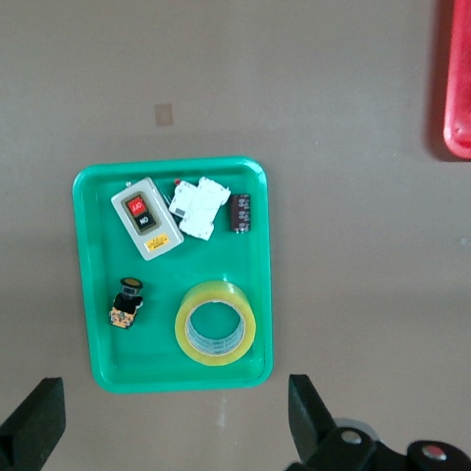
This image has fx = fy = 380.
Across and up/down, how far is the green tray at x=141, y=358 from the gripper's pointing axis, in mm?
It's 83 mm to the left and 156 mm down in the gripper's frame.
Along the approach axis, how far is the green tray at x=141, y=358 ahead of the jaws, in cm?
40.4 cm along the approach axis.
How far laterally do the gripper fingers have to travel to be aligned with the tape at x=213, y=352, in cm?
2.5 cm to the right.
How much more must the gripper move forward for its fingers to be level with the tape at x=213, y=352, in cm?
35.8 cm or so.
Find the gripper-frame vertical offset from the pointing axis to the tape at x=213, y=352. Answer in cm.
The TCP, moving up or down in the gripper frame to center on the tape at x=213, y=352, needs to go 12.8 cm down.
